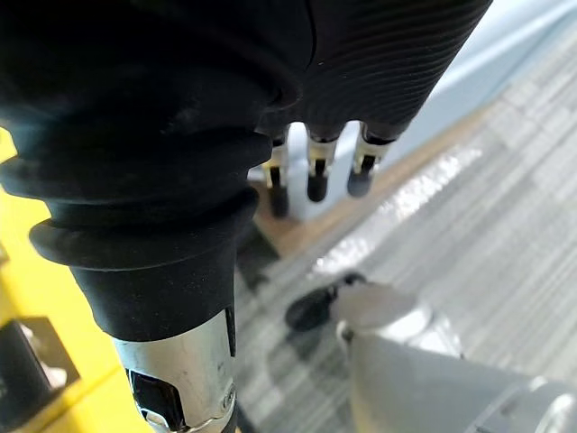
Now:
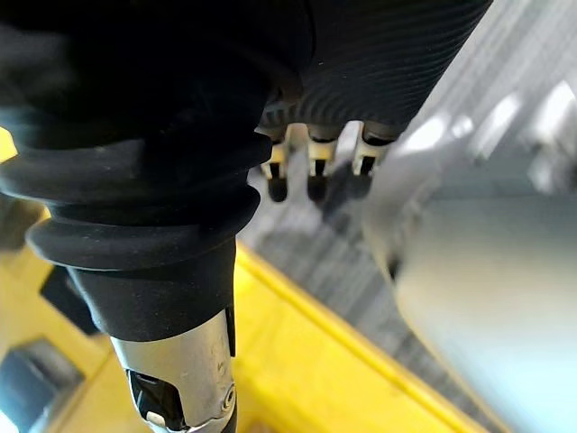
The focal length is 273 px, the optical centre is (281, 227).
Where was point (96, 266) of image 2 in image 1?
on the gripper
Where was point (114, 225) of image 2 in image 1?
on the gripper
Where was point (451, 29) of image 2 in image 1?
on the gripper
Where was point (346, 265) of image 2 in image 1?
[301, 396]
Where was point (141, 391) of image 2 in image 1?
on the gripper
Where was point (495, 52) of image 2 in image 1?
[472, 228]
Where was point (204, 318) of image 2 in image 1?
on the gripper
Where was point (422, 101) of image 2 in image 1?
on the gripper
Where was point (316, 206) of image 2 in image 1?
[286, 322]
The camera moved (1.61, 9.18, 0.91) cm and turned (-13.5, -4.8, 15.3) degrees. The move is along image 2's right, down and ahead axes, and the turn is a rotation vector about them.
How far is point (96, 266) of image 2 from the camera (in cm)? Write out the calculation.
In image 1: it moves with the camera, so can't triangulate
Depth ≈ 5.1 cm
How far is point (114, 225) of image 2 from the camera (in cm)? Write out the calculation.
In image 1: it moves with the camera, so can't triangulate
Depth ≈ 5.1 cm
